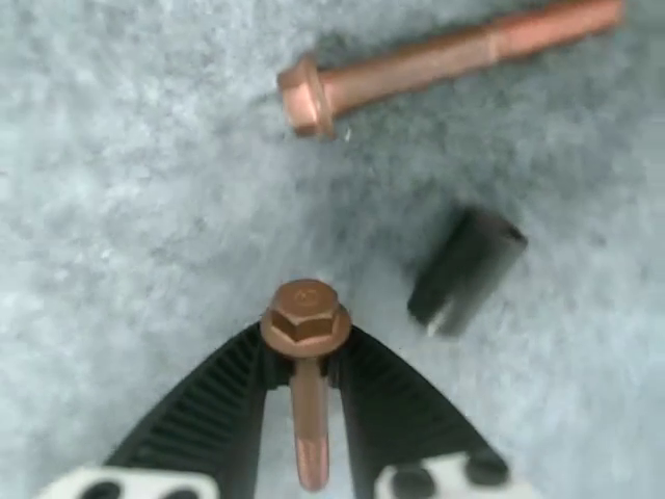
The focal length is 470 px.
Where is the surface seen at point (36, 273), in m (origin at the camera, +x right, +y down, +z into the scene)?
(-0.088, 0.007, 0.140)

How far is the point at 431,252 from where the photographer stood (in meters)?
0.137

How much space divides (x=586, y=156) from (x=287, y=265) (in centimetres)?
8.7

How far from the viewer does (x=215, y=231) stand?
0.439 feet

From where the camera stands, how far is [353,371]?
10.4 centimetres

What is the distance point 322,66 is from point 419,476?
91 mm

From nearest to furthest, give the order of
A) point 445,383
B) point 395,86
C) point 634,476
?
point 395,86 < point 445,383 < point 634,476

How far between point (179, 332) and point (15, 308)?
0.050 meters

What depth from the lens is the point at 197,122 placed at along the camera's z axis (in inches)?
4.71

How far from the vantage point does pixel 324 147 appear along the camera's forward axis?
0.402ft

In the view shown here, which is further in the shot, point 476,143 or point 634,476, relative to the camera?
point 634,476

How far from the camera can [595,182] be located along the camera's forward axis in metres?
0.127

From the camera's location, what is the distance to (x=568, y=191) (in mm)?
128

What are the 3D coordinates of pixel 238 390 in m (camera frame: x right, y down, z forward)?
(-0.019, 0.029, 0.096)

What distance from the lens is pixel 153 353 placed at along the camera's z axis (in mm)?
154

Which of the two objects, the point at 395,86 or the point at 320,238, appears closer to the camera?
the point at 395,86

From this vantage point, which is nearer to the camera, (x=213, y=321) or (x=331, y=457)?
(x=213, y=321)

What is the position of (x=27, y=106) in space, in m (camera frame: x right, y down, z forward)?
(-0.076, -0.036, 0.118)

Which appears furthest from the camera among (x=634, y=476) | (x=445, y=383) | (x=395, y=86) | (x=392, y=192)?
(x=634, y=476)

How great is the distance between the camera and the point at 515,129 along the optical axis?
120mm

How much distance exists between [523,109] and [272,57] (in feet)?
0.208

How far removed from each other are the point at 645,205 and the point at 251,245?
11.1cm
